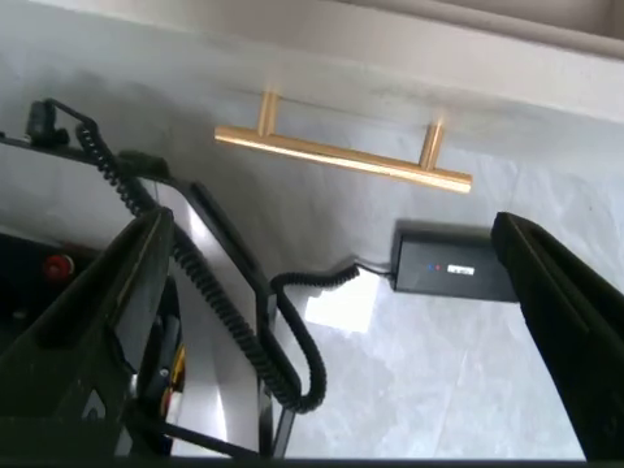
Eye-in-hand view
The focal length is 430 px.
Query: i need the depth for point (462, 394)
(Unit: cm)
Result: 73.9 centimetres, roughly.
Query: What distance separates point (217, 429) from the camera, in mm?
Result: Somewhere near 497 millimetres.
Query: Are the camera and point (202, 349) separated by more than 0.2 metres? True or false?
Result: True
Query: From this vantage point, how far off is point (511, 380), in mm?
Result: Somewhere near 727 millimetres.
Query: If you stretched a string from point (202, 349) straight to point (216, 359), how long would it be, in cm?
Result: I get 2.0 centimetres.
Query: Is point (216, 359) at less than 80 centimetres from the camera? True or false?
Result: True
